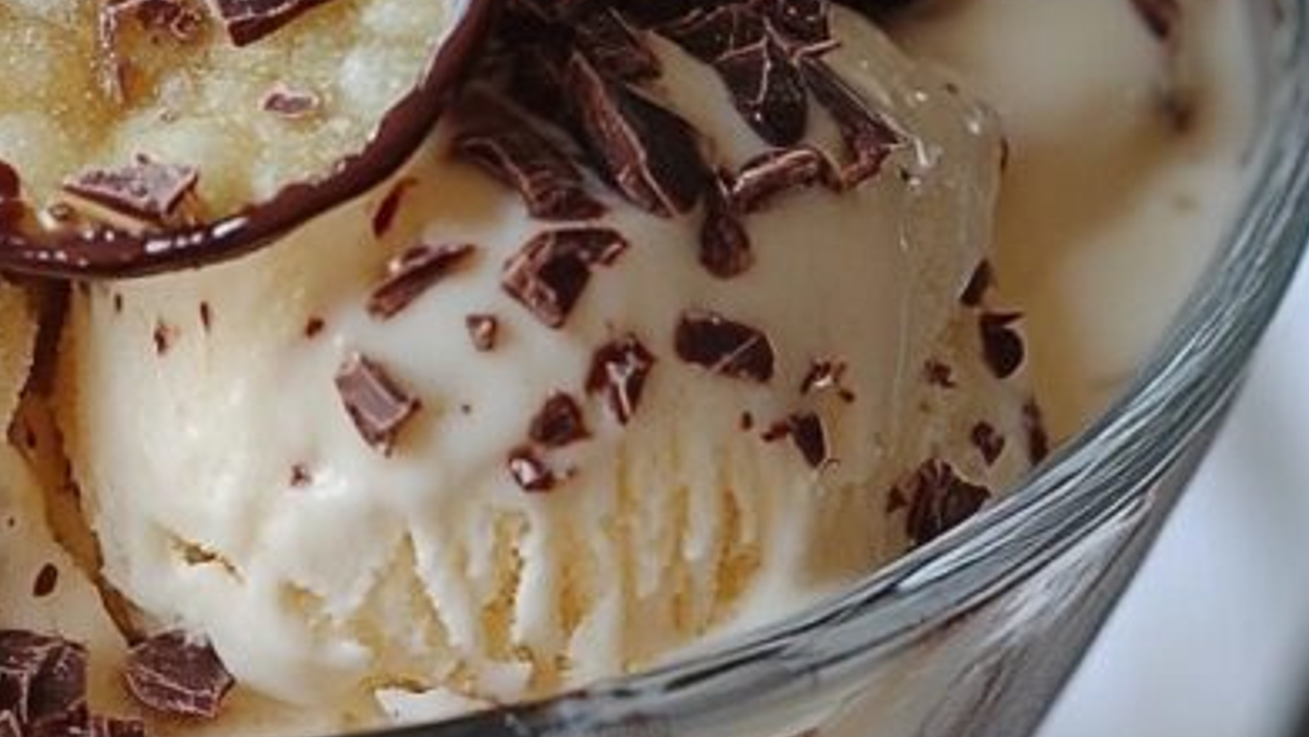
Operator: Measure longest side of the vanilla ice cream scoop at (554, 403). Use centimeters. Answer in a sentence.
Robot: The actual length of the vanilla ice cream scoop at (554, 403) is close to 3.9 cm.
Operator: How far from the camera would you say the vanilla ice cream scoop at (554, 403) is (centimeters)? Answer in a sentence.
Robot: From the viewpoint of this photo, the vanilla ice cream scoop at (554, 403) is 25.2 cm away.
